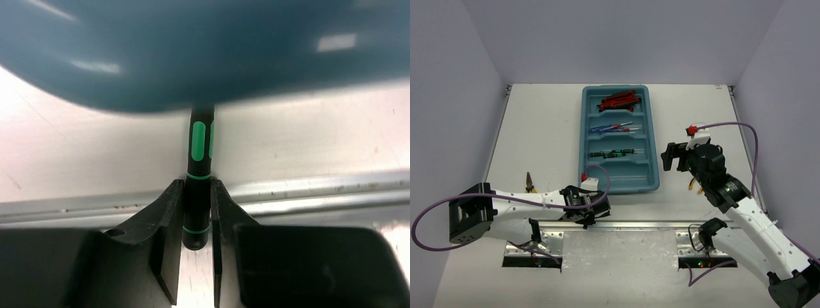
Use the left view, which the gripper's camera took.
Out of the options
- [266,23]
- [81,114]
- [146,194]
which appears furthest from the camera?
[146,194]

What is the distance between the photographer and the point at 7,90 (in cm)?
12.4

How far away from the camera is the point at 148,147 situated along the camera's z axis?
143 millimetres

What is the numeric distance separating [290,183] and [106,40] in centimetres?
13.0

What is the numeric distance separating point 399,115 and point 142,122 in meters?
0.147

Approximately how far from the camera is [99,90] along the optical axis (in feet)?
0.411

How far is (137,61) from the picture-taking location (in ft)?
0.385

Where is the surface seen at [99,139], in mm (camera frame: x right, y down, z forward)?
(-60, -10, 139)

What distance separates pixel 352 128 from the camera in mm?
145

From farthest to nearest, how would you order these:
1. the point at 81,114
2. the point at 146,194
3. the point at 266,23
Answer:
the point at 146,194 > the point at 81,114 > the point at 266,23

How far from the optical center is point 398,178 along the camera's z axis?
16.3cm

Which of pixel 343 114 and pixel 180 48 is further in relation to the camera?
pixel 343 114

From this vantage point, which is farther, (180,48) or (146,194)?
(146,194)

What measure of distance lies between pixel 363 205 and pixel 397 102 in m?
0.071

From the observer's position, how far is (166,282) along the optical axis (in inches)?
3.22

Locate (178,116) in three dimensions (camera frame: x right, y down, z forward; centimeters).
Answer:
(-1.5, -2.2, 13.5)

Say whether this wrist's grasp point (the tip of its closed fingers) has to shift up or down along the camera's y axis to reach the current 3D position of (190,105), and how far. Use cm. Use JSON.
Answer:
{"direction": "up", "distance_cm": 4.3}

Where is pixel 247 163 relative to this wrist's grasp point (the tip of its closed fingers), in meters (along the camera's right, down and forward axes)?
(0.030, -0.012, 0.002)

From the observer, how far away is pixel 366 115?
14.2cm

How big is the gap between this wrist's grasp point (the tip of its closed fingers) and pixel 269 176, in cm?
4.6

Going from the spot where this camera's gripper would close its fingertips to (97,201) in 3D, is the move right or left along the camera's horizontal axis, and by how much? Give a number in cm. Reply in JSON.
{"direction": "left", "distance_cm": 6.4}

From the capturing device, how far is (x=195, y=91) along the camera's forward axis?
125 millimetres

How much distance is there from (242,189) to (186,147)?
0.046 metres

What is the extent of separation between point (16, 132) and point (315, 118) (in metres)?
0.165

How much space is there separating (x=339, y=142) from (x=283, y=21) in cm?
7.9

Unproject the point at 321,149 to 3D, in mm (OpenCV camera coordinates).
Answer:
(69, -5, 150)
